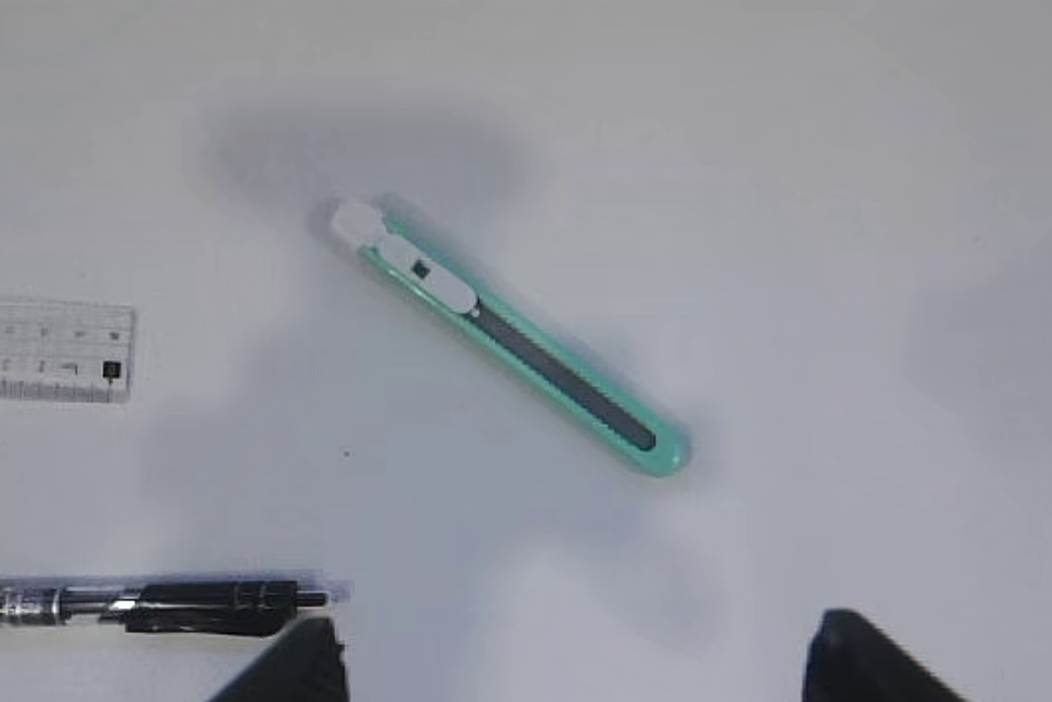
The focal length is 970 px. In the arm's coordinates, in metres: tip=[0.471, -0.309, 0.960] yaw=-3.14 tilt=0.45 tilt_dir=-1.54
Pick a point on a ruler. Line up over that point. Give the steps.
Ruler: at (18, 348)
Where the gripper would land: (567, 538)
Offset right in the picture ~ -0.166 m
Offset up in the picture ~ 0.059 m
Picture right, in the arm's axes = (cos(yaw), sin(yaw)) = (cos(-3.14), sin(-3.14)) = (-1.000, -0.002)
Picture up, in the arm's axes = (-sin(yaw), cos(yaw)) = (0.002, -1.000)
Move = offset right * picture right + offset up * picture up = -0.166 * (-1.000, -0.002) + 0.059 * (0.002, -1.000) = (0.166, -0.059) m
New position = tip + move = (0.471, -0.309) + (0.166, -0.059) = (0.637, -0.368) m
Distance to move = sqrt(0.166**2 + (-0.059)**2) = 0.176 m
Lined up already (within 0.02 m)? 0.176 >= 0.02, so no
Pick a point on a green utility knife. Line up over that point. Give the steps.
Green utility knife: at (613, 415)
Where the gripper would land: (567, 538)
Offset right in the picture ~ 0.014 m
Offset up in the picture ~ 0.037 m
Picture right, in the arm's axes = (cos(yaw), sin(yaw)) = (cos(-3.14), sin(-3.14)) = (-1.000, -0.002)
Picture up, in the arm's axes = (-sin(yaw), cos(yaw)) = (0.002, -1.000)
Move = offset right * picture right + offset up * picture up = 0.014 * (-1.000, -0.002) + 0.037 * (0.002, -1.000) = (-0.014, -0.037) m
New position = tip + move = (0.471, -0.309) + (-0.014, -0.037) = (0.457, -0.346) m
Distance to move = sqrt((-0.014)**2 + (-0.037)**2) = 0.040 m
Lined up already (within 0.02 m)? 0.040 >= 0.02, so no
